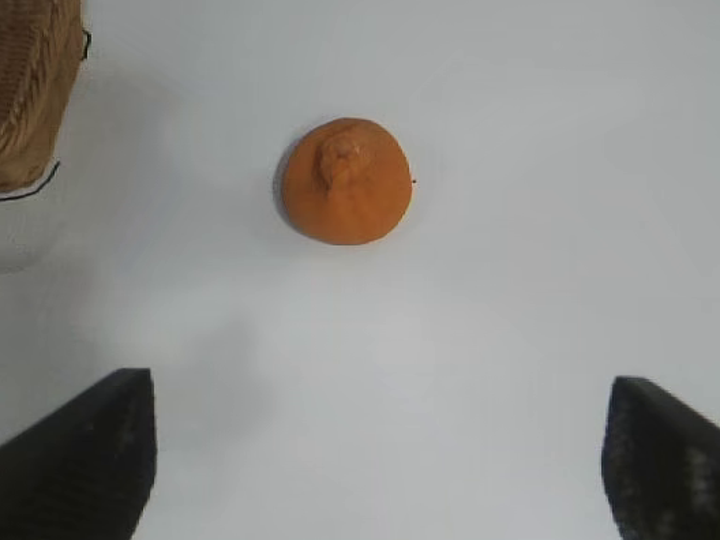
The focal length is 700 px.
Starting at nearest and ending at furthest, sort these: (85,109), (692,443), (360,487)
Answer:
(692,443) < (360,487) < (85,109)

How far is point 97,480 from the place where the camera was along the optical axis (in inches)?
3.98

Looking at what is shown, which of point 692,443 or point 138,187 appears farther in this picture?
point 138,187

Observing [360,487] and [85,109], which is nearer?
[360,487]

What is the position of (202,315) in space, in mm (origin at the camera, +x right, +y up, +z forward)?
(-97, -28, 437)

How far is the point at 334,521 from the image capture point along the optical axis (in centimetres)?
39.7

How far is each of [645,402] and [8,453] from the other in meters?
0.09

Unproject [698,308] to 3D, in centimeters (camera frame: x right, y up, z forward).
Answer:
(20.9, -2.4, 43.0)

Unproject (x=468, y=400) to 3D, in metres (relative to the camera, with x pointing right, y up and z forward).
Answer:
(0.064, -0.077, 0.416)

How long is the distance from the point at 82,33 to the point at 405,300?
301mm

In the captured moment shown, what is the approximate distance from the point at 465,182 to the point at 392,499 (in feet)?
0.67

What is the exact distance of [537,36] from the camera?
501mm

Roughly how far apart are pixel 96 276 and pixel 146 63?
16.1 centimetres

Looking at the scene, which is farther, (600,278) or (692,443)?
(600,278)

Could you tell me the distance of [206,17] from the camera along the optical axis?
1.686ft

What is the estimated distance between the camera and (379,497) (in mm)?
400

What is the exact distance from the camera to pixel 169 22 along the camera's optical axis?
51.3 cm

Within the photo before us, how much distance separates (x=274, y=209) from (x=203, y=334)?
0.09 metres

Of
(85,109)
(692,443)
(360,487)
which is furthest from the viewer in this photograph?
(85,109)

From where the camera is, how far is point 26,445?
9.3 centimetres

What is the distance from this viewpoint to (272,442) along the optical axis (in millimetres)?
411

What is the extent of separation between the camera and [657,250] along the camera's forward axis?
1.454ft

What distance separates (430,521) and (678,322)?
19.2 centimetres
